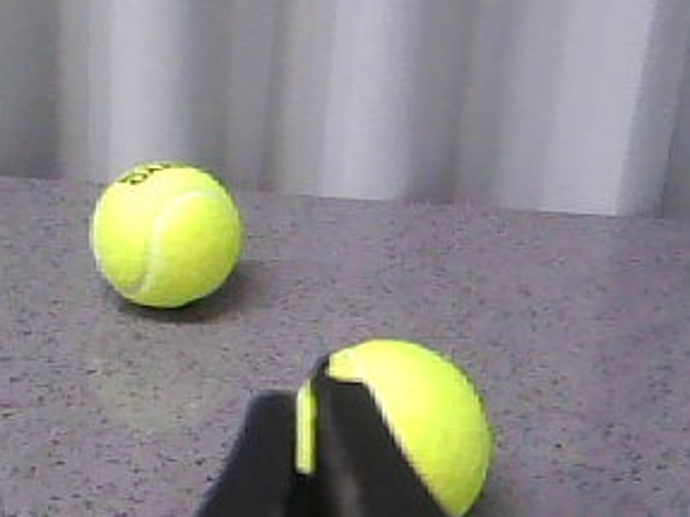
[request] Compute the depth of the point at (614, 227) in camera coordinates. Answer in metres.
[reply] 0.690
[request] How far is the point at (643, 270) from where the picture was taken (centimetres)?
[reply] 64.0
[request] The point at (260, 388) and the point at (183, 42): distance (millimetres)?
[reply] 248
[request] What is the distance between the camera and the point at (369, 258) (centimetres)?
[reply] 62.1
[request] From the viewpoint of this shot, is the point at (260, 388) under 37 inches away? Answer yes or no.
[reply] Yes.
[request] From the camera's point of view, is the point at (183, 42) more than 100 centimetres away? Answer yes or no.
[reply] No.
